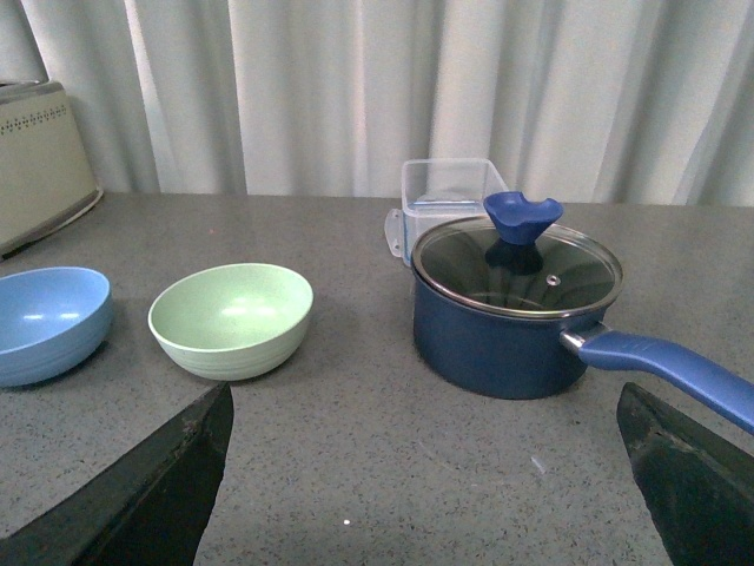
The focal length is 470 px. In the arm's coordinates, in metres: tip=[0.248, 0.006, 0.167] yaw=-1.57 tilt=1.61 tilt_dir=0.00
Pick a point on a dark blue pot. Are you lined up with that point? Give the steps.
Dark blue pot: pixel (495, 347)
Where the gripper would land if it went straight down: below the picture
Offset right in the picture: about 0.074 m
Offset up in the picture: about 0.207 m
Picture right, in the arm's axes = (cos(yaw), sin(yaw)) = (cos(-1.57), sin(-1.57)) = (0.001, -1.000)
Picture up, in the arm's axes = (-sin(yaw), cos(yaw)) = (1.000, 0.001)
Move = offset right * picture right + offset up * picture up = 0.074 * (0.001, -1.000) + 0.207 * (1.000, 0.001) = (0.207, -0.074) m
Target = tip + move = (0.248, 0.006) + (0.207, -0.074) = (0.455, -0.068) m
Length of the move = sqrt(0.207^2 + (-0.074)^2) = 0.220 m
Lined up (within 0.02 m)? 0.220 >= 0.02, so no
